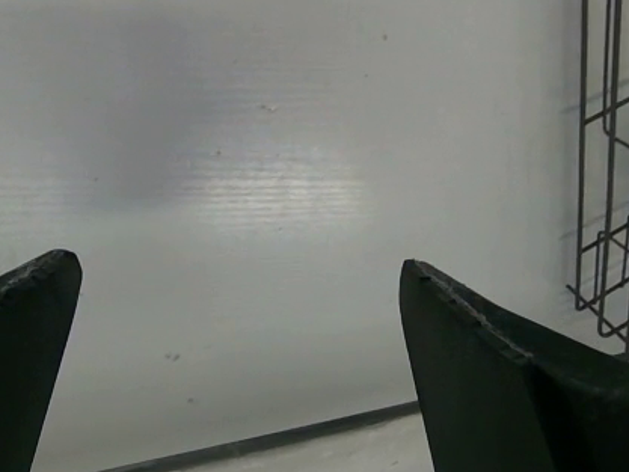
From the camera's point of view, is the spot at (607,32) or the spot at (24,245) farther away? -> spot at (607,32)
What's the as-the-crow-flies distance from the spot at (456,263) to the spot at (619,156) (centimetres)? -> 15.1
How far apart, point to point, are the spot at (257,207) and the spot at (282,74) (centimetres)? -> 7.6
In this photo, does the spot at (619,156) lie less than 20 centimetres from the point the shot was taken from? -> no
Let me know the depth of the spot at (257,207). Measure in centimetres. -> 33.5
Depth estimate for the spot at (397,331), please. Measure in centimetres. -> 44.0
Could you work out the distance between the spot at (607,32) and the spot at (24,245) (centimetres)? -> 37.9
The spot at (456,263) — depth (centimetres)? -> 43.5
